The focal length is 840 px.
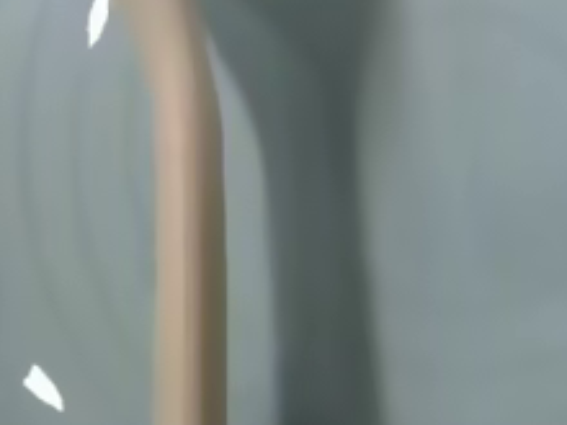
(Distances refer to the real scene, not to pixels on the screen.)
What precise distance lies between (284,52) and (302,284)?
27mm

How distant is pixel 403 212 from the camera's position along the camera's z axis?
9.5cm

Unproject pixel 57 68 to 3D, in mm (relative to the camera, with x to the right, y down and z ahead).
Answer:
(-27, -17, 98)

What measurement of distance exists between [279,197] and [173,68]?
0.78 inches

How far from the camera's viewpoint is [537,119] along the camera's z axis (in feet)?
0.298

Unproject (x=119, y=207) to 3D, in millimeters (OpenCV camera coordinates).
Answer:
(-20, -1, 100)

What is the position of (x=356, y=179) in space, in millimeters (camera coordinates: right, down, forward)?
(8, -4, 95)

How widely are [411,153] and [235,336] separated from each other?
0.098 ft

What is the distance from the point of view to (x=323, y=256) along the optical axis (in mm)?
97

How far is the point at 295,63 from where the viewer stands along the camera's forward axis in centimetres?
9.4

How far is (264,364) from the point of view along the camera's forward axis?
0.331 ft

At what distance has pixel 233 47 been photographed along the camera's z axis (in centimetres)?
9.6

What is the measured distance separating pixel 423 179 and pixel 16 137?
49mm

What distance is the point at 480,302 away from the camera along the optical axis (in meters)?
0.095

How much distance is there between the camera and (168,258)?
0.088m

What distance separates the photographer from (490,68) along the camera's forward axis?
91 millimetres
